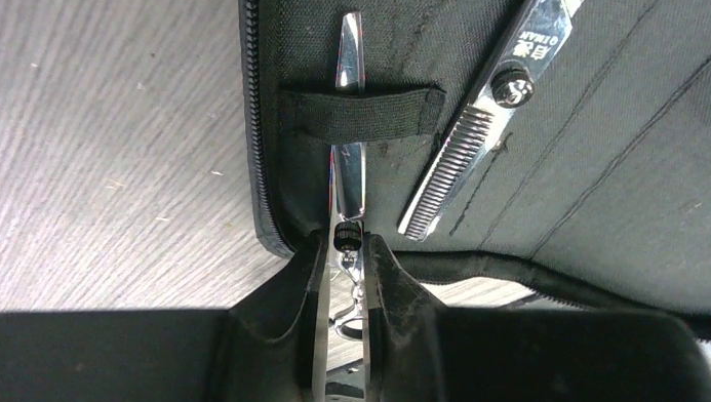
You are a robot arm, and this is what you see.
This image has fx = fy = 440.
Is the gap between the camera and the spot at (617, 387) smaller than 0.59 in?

No

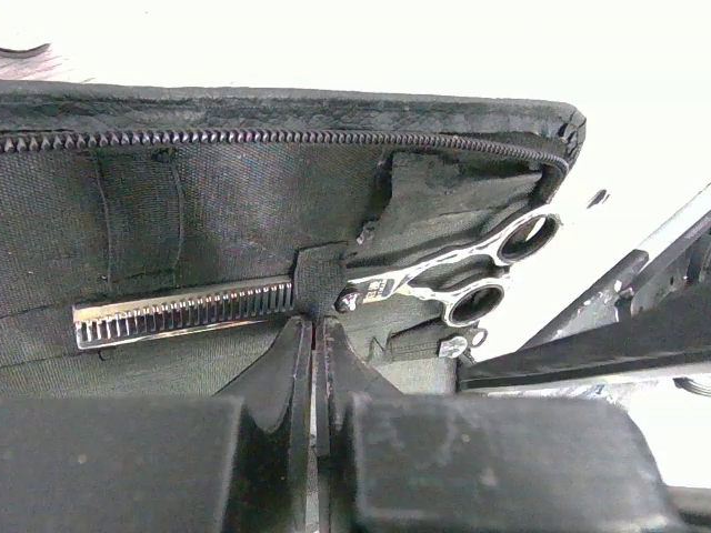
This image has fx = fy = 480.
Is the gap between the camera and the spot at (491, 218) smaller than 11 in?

Yes

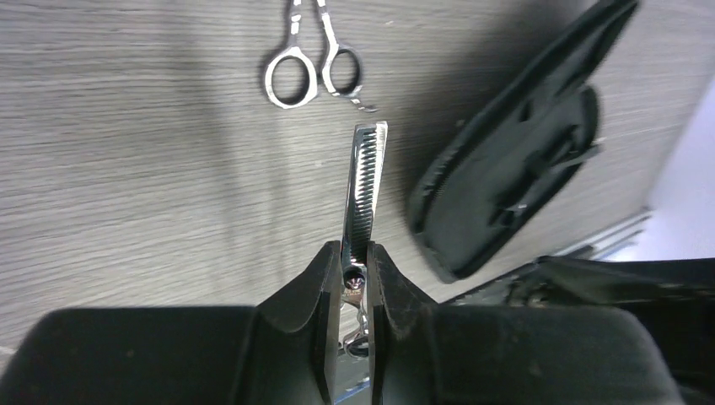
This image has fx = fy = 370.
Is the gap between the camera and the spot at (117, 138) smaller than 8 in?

Yes

